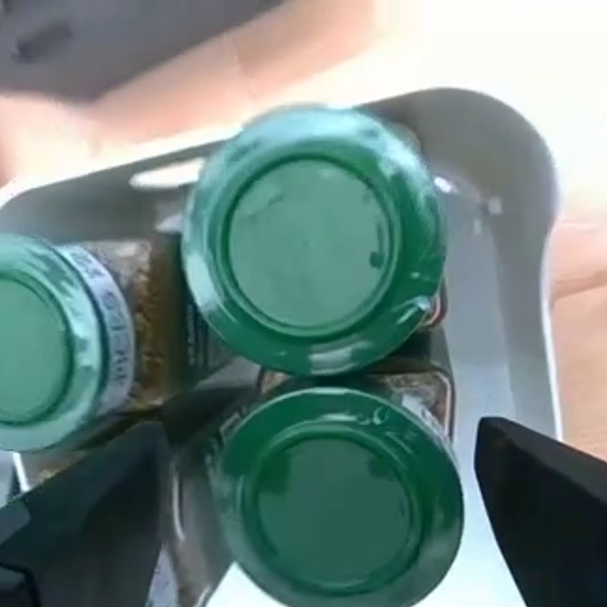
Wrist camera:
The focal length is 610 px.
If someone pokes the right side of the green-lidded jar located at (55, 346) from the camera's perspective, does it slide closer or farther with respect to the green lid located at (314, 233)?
farther
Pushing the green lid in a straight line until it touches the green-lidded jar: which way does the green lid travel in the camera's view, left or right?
left
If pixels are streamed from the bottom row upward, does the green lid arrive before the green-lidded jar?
no
